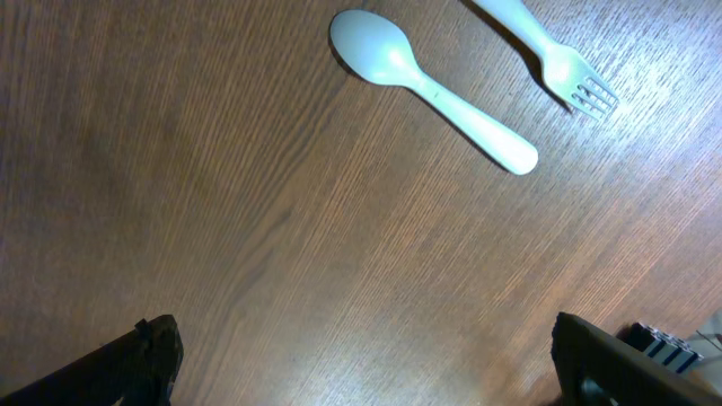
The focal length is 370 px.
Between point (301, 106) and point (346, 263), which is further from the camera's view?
point (346, 263)

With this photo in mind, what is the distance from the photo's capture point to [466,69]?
22.6 centimetres

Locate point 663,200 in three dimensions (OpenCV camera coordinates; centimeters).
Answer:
(23.1, -0.1, 27.3)

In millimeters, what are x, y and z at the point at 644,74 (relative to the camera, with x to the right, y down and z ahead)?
(186, -82, 235)

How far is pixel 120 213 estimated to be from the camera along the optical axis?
24.9 centimetres

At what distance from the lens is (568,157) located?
0.833 feet

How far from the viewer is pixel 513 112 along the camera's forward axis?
0.784ft

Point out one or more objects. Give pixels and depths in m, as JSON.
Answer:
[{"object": "pale fork", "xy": [552, 56], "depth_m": 0.218}, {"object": "pale spoon", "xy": [434, 91], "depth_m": 0.225}]

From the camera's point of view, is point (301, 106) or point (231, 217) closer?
point (301, 106)

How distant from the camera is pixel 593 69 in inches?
9.11

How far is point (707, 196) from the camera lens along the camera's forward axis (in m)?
0.28

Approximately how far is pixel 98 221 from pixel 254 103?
5.48 inches

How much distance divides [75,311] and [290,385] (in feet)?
0.60

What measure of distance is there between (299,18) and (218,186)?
0.388 feet

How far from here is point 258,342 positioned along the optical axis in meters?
0.30

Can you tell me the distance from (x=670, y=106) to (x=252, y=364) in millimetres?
370

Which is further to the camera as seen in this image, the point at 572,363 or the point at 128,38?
the point at 128,38

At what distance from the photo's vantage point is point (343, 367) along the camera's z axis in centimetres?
31.9
